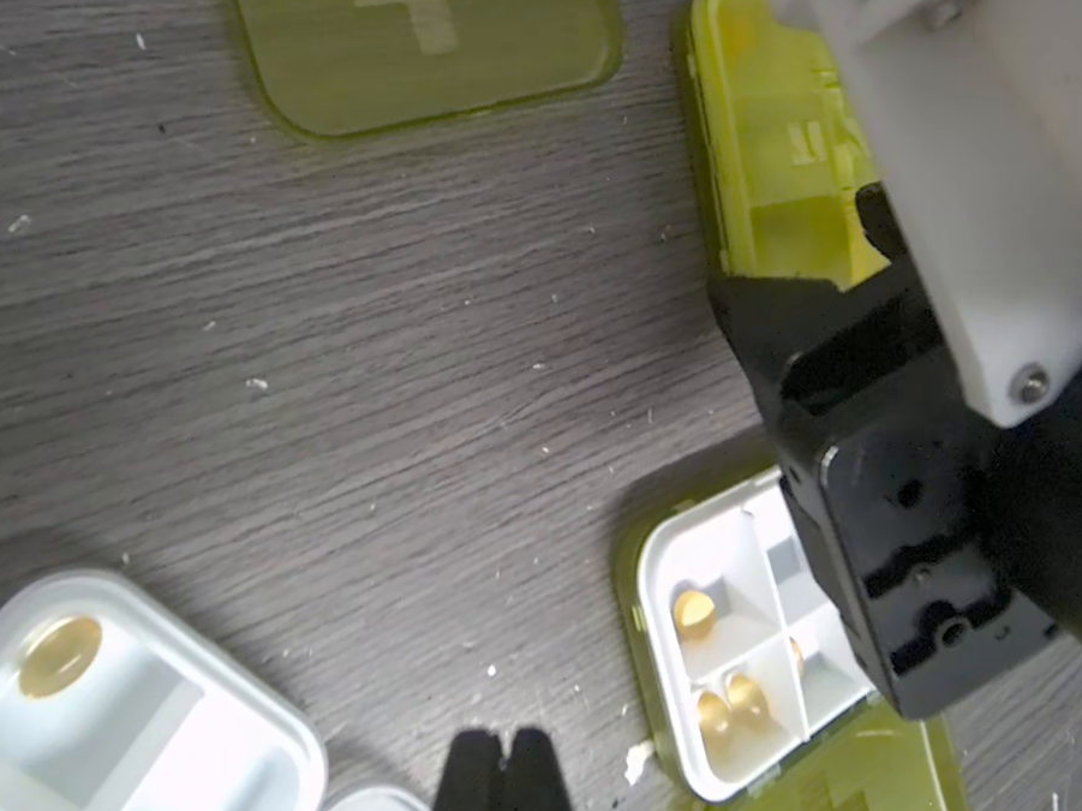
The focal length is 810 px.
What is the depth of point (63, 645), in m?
0.14
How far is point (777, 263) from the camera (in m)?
0.23
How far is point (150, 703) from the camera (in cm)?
14.8
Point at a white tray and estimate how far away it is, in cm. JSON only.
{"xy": [723, 547], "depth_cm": 20.5}
